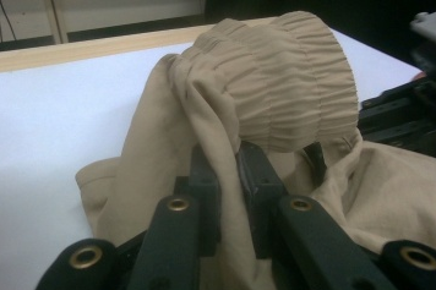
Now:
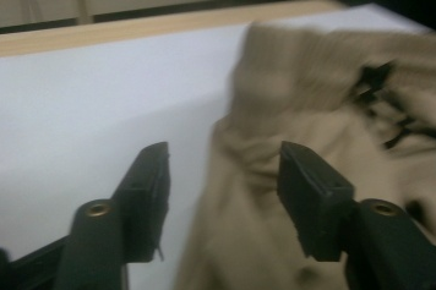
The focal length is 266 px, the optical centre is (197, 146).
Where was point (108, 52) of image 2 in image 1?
[90, 66]
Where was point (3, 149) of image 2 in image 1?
[5, 149]
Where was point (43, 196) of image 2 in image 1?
[43, 183]
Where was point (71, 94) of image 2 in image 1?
[60, 103]
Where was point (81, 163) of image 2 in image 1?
[73, 157]
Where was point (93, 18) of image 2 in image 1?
[68, 35]
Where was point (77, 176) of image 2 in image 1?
[71, 167]
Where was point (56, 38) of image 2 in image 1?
[42, 55]
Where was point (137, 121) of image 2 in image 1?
[119, 123]
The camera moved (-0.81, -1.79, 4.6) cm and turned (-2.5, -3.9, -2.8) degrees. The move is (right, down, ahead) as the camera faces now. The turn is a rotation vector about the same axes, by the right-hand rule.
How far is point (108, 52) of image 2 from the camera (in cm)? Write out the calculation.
Match in image 1: (90, 66)
Lens distortion: small
With the camera's turn undone = (90, 66) rotated by (2.5, 3.9, 2.8) degrees = (113, 51)
Shift in x = 113 - 108 = 5 px, too small to triangulate
Estimated depth ~ 30.1 cm
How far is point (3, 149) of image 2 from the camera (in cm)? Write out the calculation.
Match in image 1: (5, 149)
Lens distortion: small
With the camera's turn undone = (5, 149) rotated by (2.5, 3.9, 2.8) degrees = (31, 129)
Shift in x = 31 - 3 = 28 px
Pixels from centre = 31 - 197 = -166 px
Depth = (focal length * move right - pixels from centre * move ahead) / shift = (266 * (-0.81) - (-166) * 4.6) / 28 = (-215.46 - (-763.6)) / 28 = 548.14 / 28 = 19.6 cm
